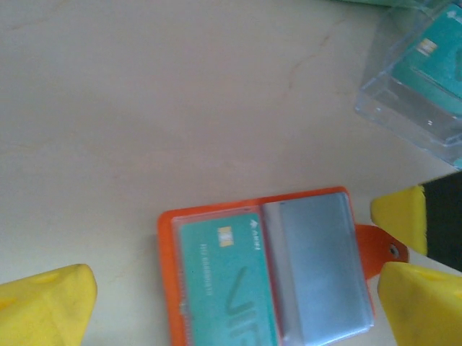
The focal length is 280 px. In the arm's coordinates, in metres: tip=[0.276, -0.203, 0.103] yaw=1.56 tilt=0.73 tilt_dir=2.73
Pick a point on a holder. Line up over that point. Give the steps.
Holder: at (267, 267)
Going straight down, the gripper lands at: (197, 261)
Error right in the image ≈ 0.044 m
Error up in the image ≈ -0.005 m
Image right, in the arm's axes = (cos(yaw), sin(yaw)) = (cos(1.56), sin(1.56)) = (0.011, 1.000)
Image up, in the arm's axes = (-sin(yaw), cos(yaw)) = (-1.000, 0.011)
Move = error right × image right + error up × image up = 0.044 × (0.011, 1.000) + (-0.005) × (-1.000, 0.011) = (0.005, 0.044) m
Target = tip + move = (0.276, -0.203) + (0.005, 0.044) = (0.281, -0.159) m
Distance to move = √(0.005² + 0.044²) = 0.044 m
Lined up to begin with (within 0.02 m)? 0.044 ≥ 0.02, so no
